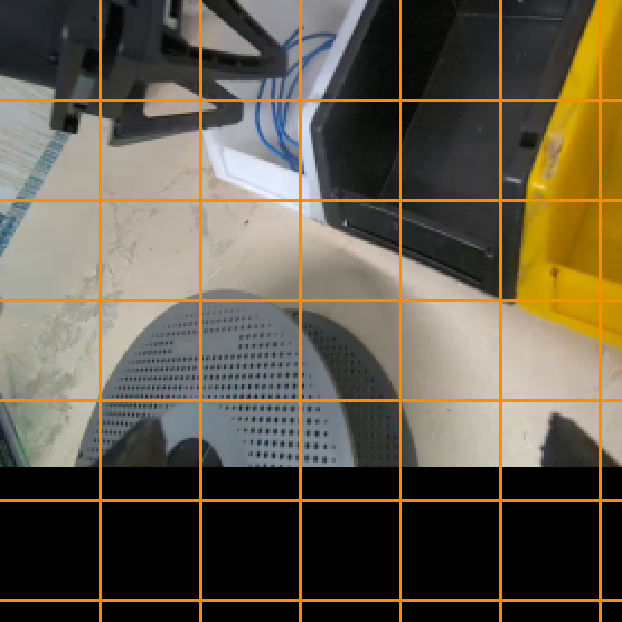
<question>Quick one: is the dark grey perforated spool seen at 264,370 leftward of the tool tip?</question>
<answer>yes</answer>
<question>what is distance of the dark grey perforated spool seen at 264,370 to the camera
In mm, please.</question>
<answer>220 millimeters</answer>
